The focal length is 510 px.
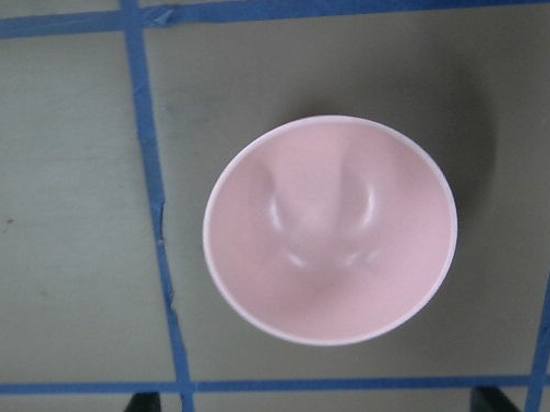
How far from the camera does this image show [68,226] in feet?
0.995

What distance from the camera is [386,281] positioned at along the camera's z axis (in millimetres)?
274

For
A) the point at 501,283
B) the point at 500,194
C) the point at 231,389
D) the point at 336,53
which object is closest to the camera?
the point at 336,53

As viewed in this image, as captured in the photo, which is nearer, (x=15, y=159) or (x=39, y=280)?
(x=15, y=159)

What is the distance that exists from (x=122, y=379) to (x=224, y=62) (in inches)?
8.80

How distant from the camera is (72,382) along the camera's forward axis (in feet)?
1.138

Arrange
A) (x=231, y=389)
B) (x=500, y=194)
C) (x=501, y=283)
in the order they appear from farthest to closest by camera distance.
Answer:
(x=231, y=389) → (x=501, y=283) → (x=500, y=194)

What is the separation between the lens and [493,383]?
333 mm

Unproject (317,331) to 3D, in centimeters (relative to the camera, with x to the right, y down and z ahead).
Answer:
(2.2, 6.6, 26.5)

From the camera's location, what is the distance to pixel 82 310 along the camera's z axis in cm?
32.5

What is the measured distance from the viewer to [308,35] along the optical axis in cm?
25.9

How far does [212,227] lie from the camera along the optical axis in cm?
24.3

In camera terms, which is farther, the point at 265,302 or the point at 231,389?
the point at 231,389

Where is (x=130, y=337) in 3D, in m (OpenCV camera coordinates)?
(-0.095, 0.087, 0.331)

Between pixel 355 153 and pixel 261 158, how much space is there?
51 mm

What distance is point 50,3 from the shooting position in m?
0.259

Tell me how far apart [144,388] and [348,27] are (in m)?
0.266

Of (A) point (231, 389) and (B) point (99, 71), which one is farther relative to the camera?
(A) point (231, 389)

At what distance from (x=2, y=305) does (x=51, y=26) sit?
181 mm

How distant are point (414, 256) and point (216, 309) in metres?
0.130

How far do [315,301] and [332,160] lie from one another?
0.258 feet

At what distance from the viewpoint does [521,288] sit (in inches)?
12.07

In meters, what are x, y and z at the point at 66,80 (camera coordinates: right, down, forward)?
(-0.112, -0.067, 0.272)
